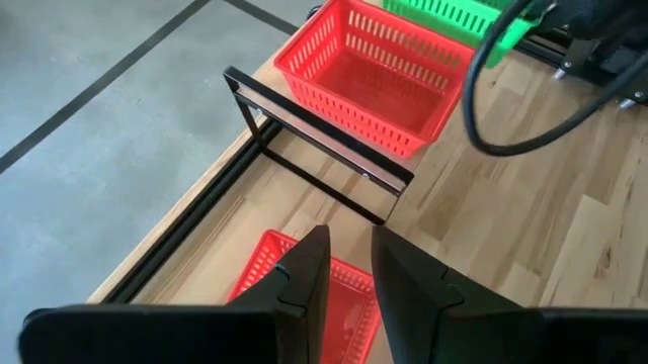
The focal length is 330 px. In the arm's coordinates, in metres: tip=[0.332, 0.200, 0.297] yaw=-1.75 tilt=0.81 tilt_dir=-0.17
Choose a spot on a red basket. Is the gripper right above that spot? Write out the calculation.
Red basket: at (351, 307)
Going straight down, the gripper lands at: (339, 316)
Gap right in the image ≈ 0.014 m
Gap up in the image ≈ 0.011 m
Image right, in the arm's axes = (cos(yaw), sin(yaw)) = (cos(-1.75), sin(-1.75)) = (-0.178, -0.984)
Image up, in the arm's axes = (-sin(yaw), cos(yaw)) = (0.984, -0.178)
Move = gap right × image right + gap up × image up = 0.014 × (-0.178, -0.984) + 0.011 × (0.984, -0.178) = (0.008, -0.016) m
Target = tip + move = (0.332, 0.200) + (0.008, -0.016) = (0.340, 0.184) m
Length of the move = √(0.008² + (-0.016)²) = 0.018 m
Lined up (within 0.02 m)? 0.018 < 0.02, so yes
